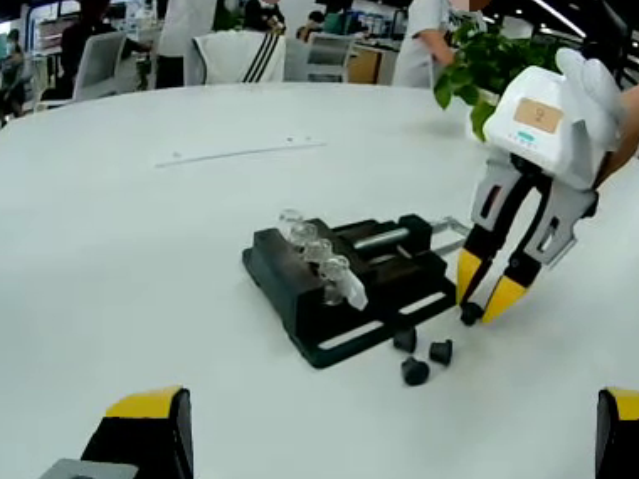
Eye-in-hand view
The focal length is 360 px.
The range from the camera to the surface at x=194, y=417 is 0.183 m.
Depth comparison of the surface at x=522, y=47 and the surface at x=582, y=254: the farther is the surface at x=522, y=47.
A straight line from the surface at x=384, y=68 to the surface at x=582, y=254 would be 4.065 m long.
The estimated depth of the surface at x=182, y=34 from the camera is 1.701 m.
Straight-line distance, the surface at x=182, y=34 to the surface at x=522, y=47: 1.830 m.
